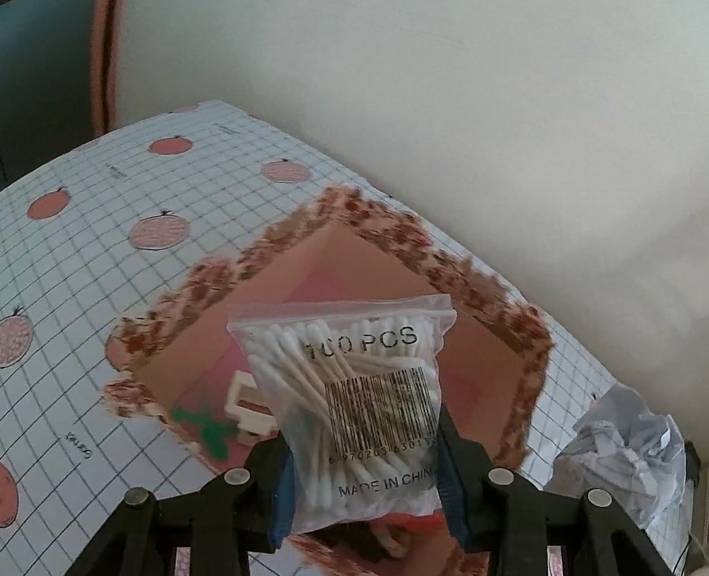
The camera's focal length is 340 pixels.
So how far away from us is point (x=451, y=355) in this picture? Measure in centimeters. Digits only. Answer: 34.0
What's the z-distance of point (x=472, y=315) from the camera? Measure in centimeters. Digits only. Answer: 30.5
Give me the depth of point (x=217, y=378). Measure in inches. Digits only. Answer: 10.7
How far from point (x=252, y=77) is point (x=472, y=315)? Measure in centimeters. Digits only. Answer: 73.9
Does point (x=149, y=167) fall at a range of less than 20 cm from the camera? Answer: No
